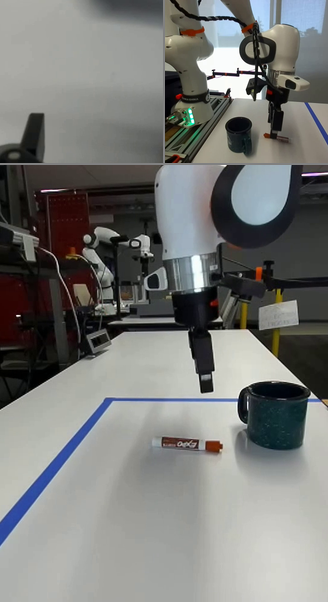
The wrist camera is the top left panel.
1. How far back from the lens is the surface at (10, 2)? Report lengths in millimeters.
245
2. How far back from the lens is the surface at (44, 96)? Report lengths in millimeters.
260
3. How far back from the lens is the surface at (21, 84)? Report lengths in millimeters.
259
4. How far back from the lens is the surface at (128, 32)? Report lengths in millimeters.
245
